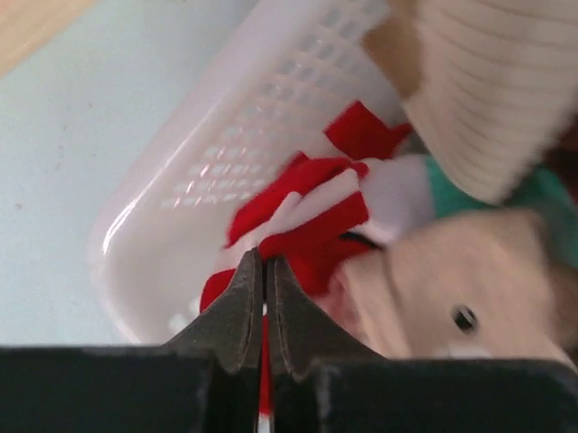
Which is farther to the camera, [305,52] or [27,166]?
[27,166]

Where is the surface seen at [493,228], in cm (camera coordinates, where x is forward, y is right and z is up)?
(14.4, 6.4, -0.4)

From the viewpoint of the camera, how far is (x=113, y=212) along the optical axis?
17.7 cm

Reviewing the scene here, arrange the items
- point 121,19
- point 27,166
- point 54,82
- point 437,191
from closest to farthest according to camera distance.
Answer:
1. point 437,191
2. point 121,19
3. point 54,82
4. point 27,166

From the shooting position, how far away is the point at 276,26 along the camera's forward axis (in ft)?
0.441

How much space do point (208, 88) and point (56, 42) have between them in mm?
204

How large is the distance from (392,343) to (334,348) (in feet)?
0.274

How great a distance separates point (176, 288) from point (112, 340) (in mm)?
179

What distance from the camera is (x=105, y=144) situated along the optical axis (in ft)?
0.979

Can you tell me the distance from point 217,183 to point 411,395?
6.49 inches

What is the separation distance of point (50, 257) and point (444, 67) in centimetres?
33.0

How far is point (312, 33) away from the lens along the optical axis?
0.139m

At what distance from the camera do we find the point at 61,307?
36.0 centimetres

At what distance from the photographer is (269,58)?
0.460 ft

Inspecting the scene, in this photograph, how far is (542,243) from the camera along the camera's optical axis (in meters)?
0.139

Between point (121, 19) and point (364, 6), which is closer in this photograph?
point (364, 6)

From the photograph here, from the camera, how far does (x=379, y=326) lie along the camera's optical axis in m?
0.154

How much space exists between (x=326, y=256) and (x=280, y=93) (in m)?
0.059

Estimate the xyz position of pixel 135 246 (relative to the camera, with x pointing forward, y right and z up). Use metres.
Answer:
(0.192, -0.066, -0.013)

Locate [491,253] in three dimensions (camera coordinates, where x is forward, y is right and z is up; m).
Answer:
(0.143, 0.063, -0.011)

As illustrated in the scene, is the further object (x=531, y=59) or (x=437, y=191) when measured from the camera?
(x=437, y=191)

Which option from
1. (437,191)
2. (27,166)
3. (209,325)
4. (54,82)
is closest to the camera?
(209,325)

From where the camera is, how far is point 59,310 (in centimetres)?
36.2
